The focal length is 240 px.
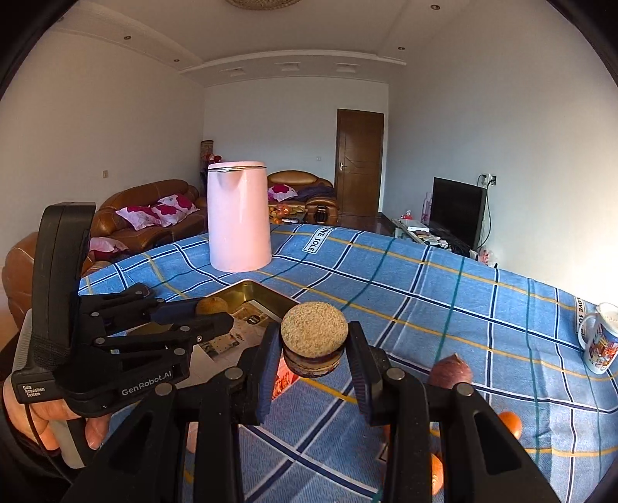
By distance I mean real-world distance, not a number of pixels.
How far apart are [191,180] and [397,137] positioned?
3614 mm

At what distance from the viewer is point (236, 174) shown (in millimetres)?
386

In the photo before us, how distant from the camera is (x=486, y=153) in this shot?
126.4 cm

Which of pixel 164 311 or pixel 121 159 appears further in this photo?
pixel 121 159

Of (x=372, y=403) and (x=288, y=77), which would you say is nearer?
(x=372, y=403)

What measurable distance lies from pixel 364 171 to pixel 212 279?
4296 mm

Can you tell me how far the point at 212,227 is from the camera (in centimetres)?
44.0

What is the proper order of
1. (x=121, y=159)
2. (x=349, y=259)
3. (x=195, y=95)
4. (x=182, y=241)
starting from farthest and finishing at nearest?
1. (x=195, y=95)
2. (x=121, y=159)
3. (x=182, y=241)
4. (x=349, y=259)

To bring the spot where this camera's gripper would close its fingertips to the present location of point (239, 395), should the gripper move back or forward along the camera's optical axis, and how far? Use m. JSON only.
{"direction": "back", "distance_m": 0.062}

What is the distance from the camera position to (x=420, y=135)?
8.005 ft

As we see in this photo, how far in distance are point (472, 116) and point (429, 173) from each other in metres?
1.010

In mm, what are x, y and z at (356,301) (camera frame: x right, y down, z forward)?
(70, 56, 370)

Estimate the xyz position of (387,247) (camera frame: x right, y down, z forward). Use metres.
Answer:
(0.153, -0.039, 0.462)

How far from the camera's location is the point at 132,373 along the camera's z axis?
3.33 inches

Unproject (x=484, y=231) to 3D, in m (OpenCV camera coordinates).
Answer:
(1.252, -0.251, 1.377)

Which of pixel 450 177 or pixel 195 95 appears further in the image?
pixel 195 95

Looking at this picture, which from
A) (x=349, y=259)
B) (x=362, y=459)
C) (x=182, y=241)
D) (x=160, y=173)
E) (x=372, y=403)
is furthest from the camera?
(x=160, y=173)

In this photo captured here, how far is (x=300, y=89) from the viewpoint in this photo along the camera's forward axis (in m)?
3.445

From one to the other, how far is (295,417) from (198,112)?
488.1cm

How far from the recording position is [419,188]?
103.71 inches

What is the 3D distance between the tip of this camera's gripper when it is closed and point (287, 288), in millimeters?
275

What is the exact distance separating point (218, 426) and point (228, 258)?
0.427 metres

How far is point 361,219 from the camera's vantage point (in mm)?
4235

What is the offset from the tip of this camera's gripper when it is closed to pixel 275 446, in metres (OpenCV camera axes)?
(-0.032, 0.114, 0.026)

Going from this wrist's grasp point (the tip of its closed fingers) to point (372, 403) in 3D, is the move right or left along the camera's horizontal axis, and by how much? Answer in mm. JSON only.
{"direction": "right", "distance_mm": 18}

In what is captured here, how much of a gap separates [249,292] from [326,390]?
0.186 meters

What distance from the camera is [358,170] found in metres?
4.123
